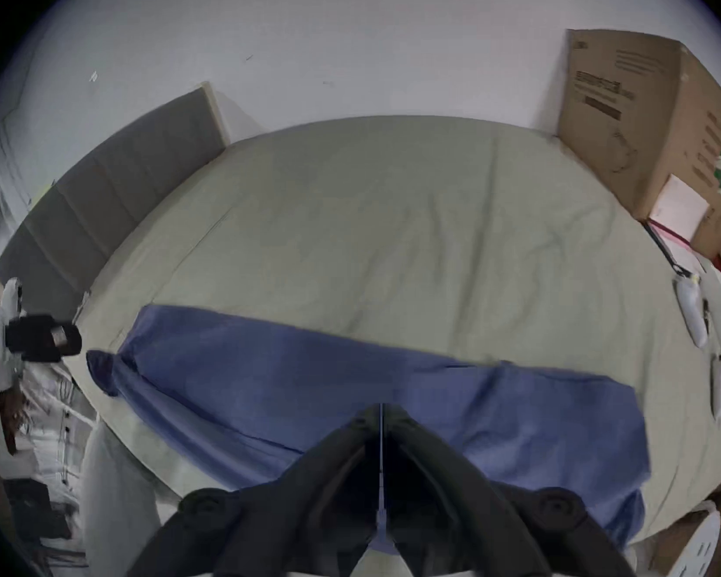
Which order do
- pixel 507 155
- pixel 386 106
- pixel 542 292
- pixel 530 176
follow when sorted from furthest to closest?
pixel 386 106, pixel 507 155, pixel 530 176, pixel 542 292

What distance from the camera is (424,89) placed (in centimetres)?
73.2

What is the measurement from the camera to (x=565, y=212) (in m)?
0.33

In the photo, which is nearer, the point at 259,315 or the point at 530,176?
the point at 259,315

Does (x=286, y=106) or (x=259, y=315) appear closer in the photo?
(x=259, y=315)

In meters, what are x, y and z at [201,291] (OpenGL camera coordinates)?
(-0.238, 0.000, -0.326)

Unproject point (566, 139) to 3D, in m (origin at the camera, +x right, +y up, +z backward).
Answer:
(0.748, 0.579, -0.601)

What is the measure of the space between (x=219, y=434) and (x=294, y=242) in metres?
0.27

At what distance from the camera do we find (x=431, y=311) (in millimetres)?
247

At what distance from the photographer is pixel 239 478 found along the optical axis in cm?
14.9

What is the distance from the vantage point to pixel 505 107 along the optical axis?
684mm

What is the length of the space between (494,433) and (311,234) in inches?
13.14

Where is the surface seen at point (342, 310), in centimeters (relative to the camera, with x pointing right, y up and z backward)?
(-1.9, -2.4, -26.4)

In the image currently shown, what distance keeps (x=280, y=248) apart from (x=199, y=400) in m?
0.23

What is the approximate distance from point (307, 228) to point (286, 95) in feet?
3.01

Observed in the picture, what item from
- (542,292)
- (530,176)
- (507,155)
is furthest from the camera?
(507,155)

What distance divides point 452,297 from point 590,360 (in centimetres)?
17.5

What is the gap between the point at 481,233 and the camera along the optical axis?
313 mm

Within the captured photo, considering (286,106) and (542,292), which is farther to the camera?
(286,106)

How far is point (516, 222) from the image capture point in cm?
32.1

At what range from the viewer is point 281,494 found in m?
0.05

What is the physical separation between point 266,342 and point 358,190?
0.999 feet

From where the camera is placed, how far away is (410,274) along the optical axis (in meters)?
0.28
